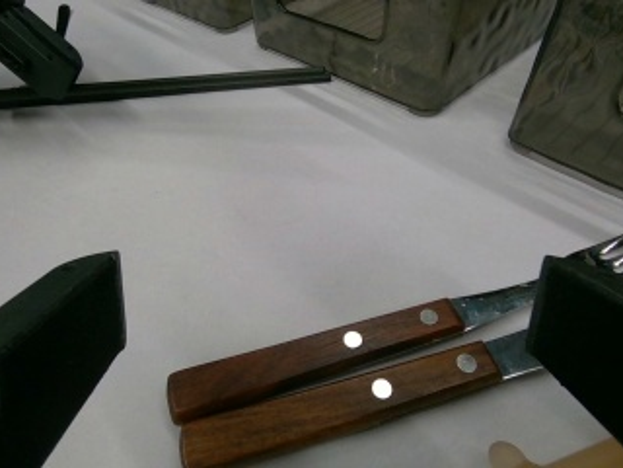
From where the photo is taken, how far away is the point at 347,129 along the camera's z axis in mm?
227

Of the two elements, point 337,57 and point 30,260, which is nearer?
point 30,260

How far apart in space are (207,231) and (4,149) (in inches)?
6.04

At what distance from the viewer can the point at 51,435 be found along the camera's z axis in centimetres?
6.2

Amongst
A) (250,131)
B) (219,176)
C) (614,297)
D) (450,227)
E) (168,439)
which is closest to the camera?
(614,297)

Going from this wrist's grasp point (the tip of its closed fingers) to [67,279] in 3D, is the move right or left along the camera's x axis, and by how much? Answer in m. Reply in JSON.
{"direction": "left", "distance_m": 0.043}

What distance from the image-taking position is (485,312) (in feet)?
0.483

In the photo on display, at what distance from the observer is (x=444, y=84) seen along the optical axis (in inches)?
8.63

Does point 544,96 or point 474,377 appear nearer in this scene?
point 474,377

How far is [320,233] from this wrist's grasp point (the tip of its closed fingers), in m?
0.068

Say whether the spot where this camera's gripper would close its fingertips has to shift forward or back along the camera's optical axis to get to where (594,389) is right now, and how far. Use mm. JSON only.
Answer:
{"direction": "back", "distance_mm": 35}

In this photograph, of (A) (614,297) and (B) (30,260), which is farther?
(B) (30,260)

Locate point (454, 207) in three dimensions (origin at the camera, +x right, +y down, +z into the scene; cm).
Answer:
(6.1, -1.1, 18.6)

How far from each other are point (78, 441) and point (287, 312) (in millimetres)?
79

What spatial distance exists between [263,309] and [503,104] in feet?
0.563

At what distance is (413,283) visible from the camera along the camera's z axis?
16.1 centimetres

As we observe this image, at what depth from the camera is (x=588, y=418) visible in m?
0.128

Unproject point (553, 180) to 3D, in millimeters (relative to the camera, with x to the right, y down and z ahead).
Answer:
(106, -24, 193)

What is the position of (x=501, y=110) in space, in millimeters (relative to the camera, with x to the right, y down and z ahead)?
(99, -65, 229)

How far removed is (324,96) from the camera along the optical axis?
24.9 centimetres

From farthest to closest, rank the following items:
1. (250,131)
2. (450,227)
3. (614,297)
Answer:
(250,131), (450,227), (614,297)

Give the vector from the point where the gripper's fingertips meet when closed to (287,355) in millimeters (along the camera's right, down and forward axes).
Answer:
(-9, 32, 21)

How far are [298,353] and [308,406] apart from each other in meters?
0.017

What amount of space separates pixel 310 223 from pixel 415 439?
0.093 m

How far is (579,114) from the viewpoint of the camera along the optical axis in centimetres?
18.0

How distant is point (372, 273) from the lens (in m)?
0.165

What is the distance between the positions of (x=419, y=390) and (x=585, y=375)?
5.4 cm
